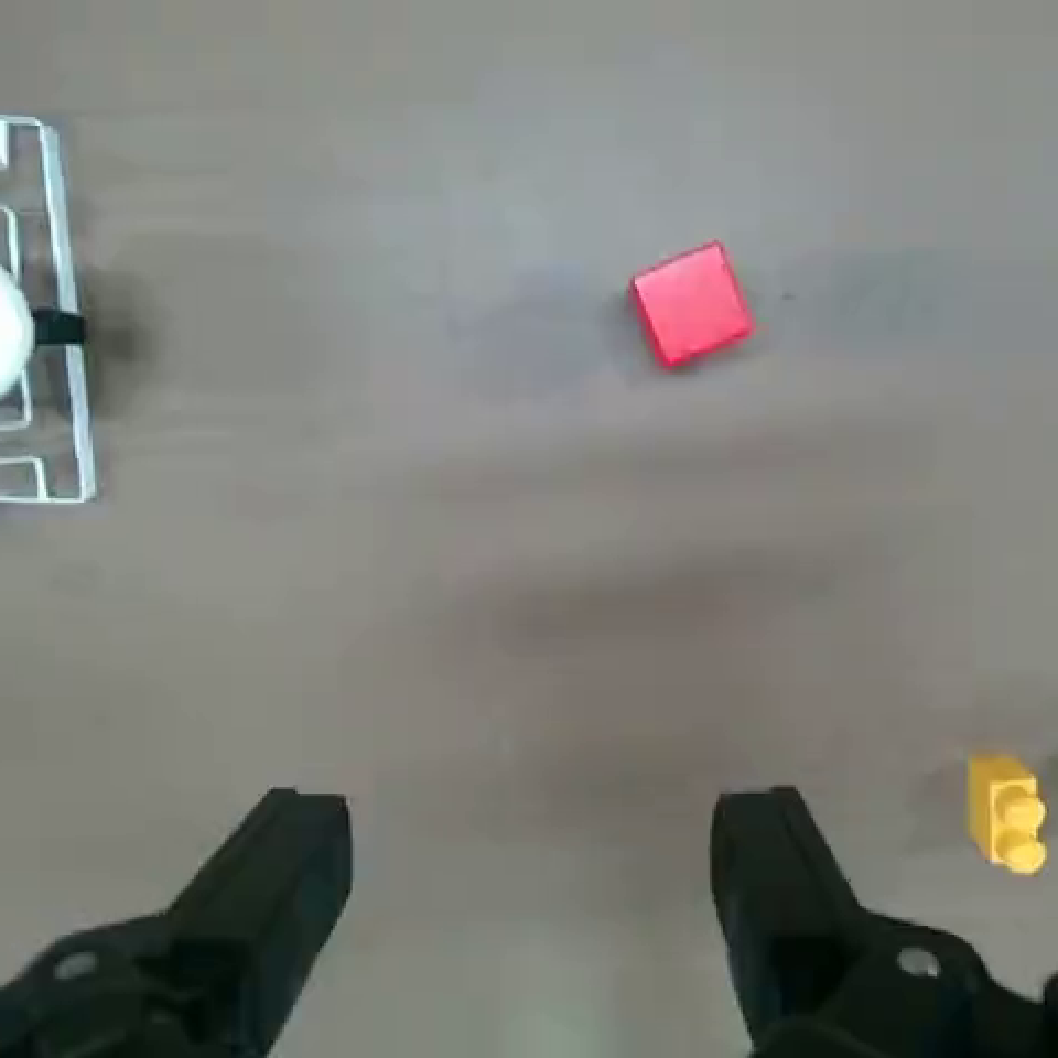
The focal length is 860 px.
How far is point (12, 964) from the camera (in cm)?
62.8
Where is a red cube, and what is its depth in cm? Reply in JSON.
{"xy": [688, 298], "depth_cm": 42.0}
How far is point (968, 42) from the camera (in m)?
0.495
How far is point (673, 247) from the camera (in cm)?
52.0
